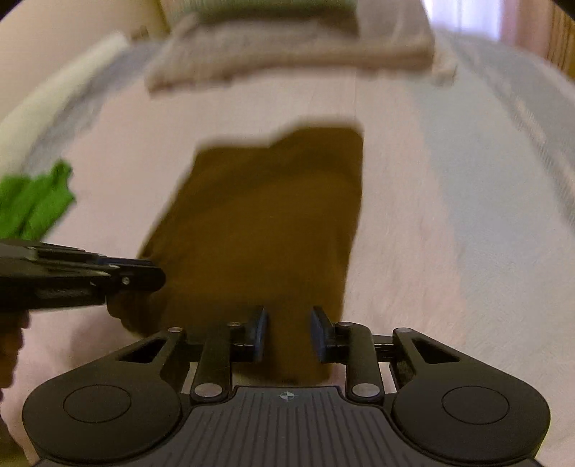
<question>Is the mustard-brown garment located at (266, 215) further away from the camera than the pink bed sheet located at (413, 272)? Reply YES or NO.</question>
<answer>YES.</answer>
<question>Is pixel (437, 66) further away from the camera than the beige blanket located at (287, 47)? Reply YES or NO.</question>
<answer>NO.</answer>
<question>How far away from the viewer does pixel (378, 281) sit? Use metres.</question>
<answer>0.224 metres.</answer>
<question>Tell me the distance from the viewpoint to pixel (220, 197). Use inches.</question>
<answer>11.0 inches.</answer>
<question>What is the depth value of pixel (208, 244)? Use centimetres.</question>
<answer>25.0 centimetres.</answer>
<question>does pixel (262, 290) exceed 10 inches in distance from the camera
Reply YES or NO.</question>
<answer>NO.</answer>
